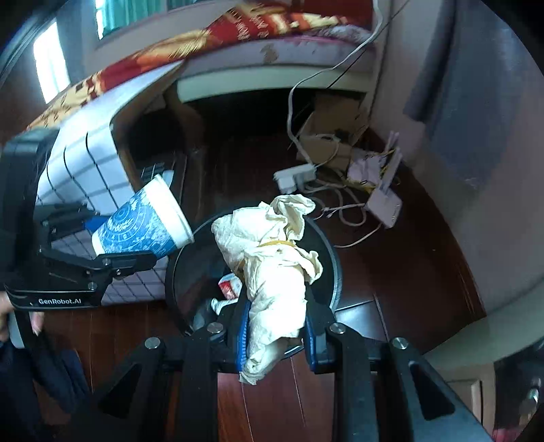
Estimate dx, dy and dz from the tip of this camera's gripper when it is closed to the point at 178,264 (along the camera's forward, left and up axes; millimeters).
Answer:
(154, 143, -7)

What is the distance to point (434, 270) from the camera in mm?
513

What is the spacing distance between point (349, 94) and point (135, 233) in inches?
37.49

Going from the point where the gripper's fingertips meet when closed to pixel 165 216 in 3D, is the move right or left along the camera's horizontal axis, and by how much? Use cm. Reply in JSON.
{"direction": "left", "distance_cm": 8.7}

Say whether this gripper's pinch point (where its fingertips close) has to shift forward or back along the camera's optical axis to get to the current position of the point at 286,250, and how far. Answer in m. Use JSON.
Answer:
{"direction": "back", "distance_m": 0.021}

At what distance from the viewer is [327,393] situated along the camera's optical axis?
360 mm

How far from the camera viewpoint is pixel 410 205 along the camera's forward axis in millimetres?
652

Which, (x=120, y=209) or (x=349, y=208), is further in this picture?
(x=349, y=208)

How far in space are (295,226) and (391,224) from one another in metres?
0.586

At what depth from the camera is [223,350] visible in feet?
0.228

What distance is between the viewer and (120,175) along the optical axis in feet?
0.616

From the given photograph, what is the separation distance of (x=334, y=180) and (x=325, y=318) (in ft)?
2.259

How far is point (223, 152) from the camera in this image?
83.3 centimetres

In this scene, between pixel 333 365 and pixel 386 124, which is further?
pixel 386 124

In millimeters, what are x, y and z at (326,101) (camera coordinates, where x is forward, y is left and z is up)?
(765, -231, 583)

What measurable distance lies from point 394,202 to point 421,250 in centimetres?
18.6

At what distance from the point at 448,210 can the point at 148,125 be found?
1127 mm

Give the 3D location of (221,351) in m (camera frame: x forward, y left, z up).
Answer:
(0.069, 0.020, -0.045)

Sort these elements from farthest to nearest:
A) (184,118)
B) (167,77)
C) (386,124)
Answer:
(386,124), (184,118), (167,77)

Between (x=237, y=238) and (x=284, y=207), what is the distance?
3.6 cm

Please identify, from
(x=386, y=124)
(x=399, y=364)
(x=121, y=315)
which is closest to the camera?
(x=399, y=364)

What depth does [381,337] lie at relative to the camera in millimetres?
426

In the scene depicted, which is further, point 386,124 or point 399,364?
point 386,124

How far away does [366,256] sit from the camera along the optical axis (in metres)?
0.552

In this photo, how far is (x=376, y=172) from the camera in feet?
2.312

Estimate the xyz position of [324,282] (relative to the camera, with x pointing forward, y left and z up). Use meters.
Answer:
(0.285, -0.070, -0.068)

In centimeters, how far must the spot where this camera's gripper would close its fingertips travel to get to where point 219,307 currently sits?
29.7
